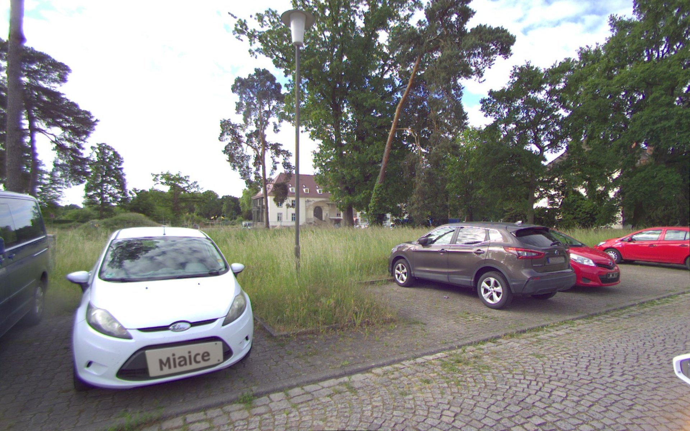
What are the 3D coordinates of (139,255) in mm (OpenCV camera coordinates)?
(-3361, 578, 5709)

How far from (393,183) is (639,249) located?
69.7ft

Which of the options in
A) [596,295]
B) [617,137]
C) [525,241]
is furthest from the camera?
[617,137]

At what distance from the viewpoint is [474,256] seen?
6930mm

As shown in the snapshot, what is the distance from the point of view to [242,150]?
159 ft

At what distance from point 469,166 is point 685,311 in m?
51.1

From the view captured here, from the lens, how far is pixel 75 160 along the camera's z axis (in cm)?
3791

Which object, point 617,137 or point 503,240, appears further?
point 617,137

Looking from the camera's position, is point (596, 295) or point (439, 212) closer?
point (596, 295)

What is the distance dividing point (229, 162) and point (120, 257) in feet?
143

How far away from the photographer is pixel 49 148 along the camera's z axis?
4019cm

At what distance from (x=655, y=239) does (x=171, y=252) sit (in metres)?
15.7

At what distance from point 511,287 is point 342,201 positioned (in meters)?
28.7

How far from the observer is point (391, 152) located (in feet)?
109

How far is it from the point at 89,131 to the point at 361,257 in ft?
134

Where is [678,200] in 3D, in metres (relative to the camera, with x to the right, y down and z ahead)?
(45.88, -2.35, 49.03)

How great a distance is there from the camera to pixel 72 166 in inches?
1495

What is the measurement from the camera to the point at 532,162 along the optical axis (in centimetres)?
3208

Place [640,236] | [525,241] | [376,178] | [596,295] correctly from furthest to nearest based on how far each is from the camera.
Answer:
[376,178] → [640,236] → [596,295] → [525,241]

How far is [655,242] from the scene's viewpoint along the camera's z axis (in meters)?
12.8

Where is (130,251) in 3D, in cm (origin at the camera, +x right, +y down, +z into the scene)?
(-317, 47, 516)

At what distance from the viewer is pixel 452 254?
295 inches

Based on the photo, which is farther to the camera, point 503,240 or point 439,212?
point 439,212
